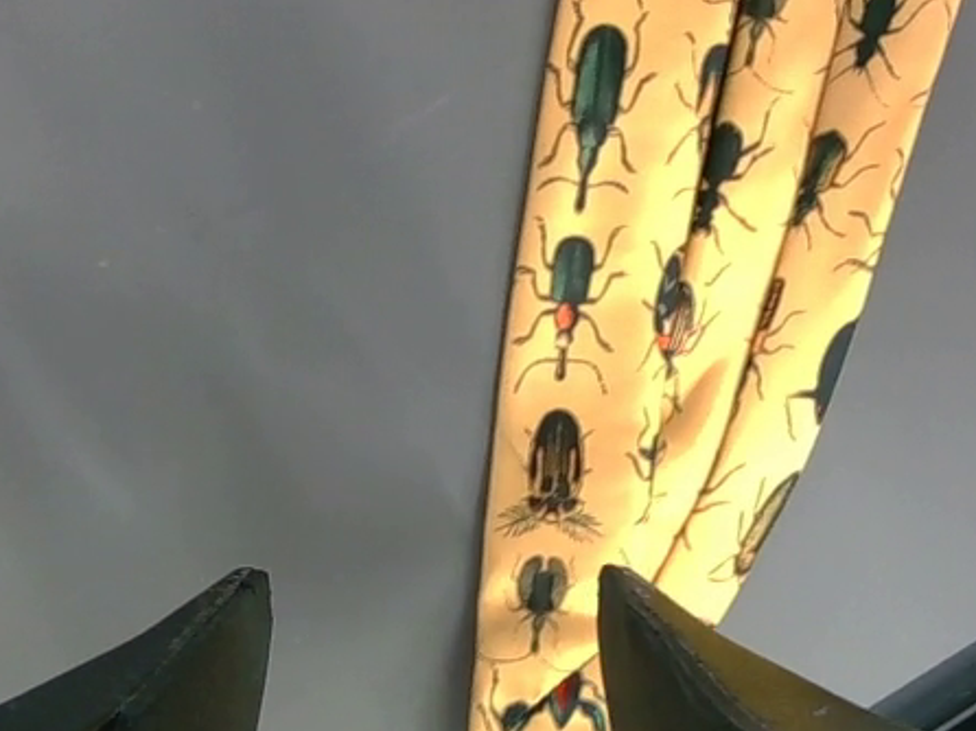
1. How far to the side of the end effector does the golden-yellow beetle-printed fabric necktie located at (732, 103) lie? Reply in plain English.
2.4 inches right, more or less.
2. What forward advance puts the fingertips level with the golden-yellow beetle-printed fabric necktie? Reply in plain English.
Approx. 3.4 inches.
